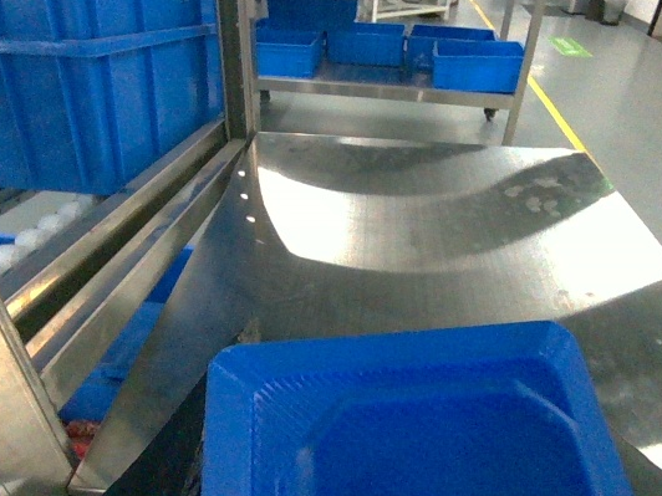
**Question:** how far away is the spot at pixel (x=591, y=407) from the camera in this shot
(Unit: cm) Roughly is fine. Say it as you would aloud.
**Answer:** six centimetres

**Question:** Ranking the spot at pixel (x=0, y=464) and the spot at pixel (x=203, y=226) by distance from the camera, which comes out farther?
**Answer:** the spot at pixel (x=203, y=226)

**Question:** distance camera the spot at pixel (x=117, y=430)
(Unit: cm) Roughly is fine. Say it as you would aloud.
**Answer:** thirty-seven centimetres

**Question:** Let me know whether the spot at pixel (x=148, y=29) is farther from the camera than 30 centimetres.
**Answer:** yes

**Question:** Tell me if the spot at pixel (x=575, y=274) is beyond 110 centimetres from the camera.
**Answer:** no

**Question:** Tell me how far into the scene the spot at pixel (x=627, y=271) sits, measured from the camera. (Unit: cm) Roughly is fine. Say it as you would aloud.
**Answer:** fifty-four centimetres

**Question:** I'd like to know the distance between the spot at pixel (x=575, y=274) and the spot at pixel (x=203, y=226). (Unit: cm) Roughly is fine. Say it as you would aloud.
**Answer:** forty-four centimetres

